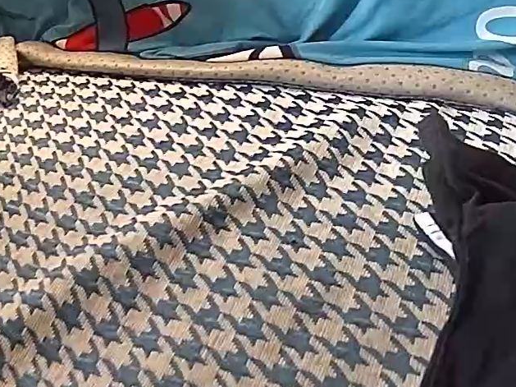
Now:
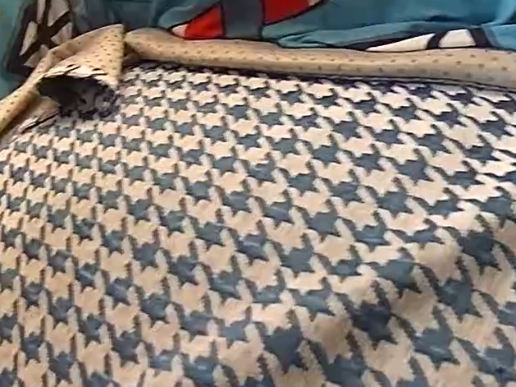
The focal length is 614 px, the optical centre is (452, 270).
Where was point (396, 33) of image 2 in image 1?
[228, 48]
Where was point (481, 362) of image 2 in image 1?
[283, 238]
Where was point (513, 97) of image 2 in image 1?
[308, 92]
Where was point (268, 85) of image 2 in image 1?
[134, 85]
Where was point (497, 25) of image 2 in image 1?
[300, 42]
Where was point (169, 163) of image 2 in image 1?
[66, 136]
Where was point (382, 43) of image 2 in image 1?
[217, 56]
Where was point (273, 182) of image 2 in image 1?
[144, 146]
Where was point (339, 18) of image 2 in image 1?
[186, 37]
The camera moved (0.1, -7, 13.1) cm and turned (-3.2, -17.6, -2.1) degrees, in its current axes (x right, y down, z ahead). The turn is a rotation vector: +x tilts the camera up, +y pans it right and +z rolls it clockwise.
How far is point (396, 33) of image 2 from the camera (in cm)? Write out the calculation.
Same point in image 1: (228, 48)
Lens distortion: too large to triangulate
Depth ~ 35.4 cm
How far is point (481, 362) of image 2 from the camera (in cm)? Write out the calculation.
Same point in image 1: (283, 238)
Lens distortion: too large to triangulate
Depth ~ 21.0 cm
